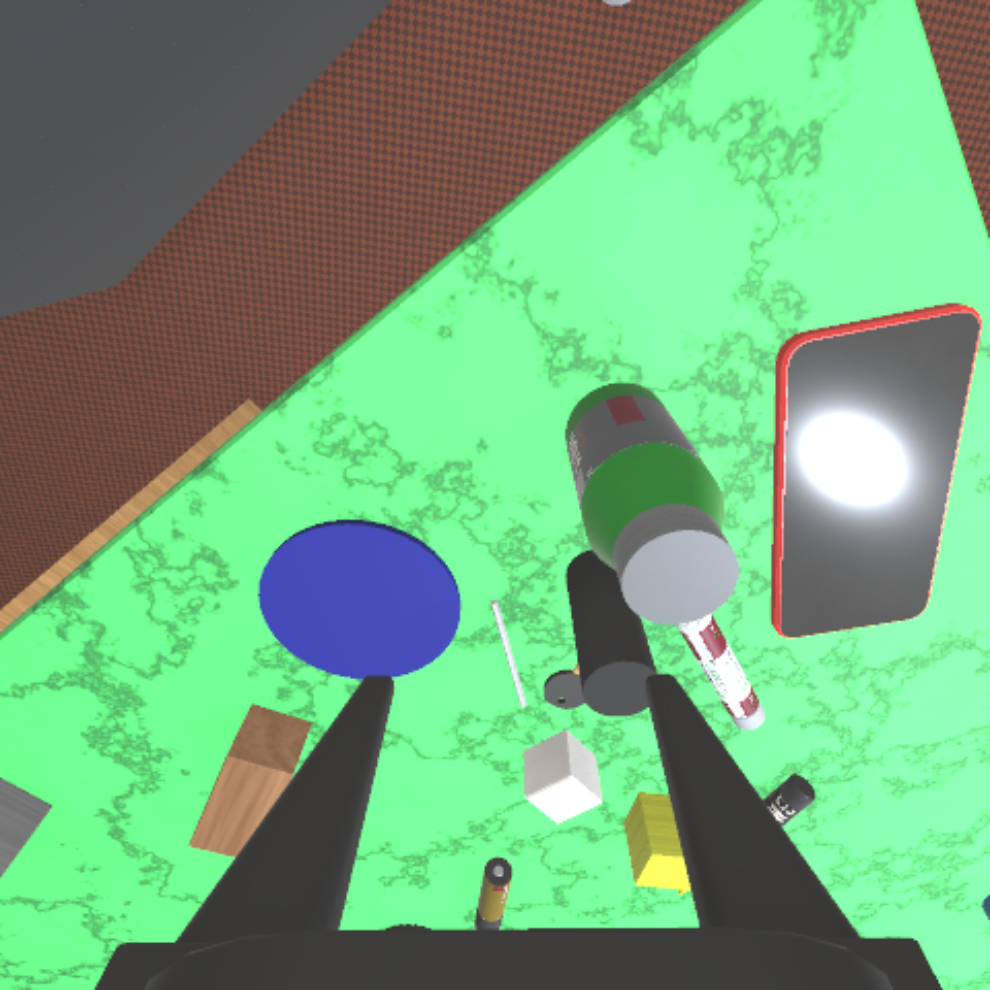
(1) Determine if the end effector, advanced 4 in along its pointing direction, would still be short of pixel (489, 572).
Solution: Yep
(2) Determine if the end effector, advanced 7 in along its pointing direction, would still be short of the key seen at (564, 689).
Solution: Nope
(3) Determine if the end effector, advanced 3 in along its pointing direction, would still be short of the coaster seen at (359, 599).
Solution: Yep
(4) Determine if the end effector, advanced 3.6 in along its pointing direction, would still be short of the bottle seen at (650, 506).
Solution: Nope
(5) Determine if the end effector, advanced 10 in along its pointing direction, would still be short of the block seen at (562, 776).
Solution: Nope
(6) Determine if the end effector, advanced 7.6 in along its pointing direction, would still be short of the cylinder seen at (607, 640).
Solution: Nope
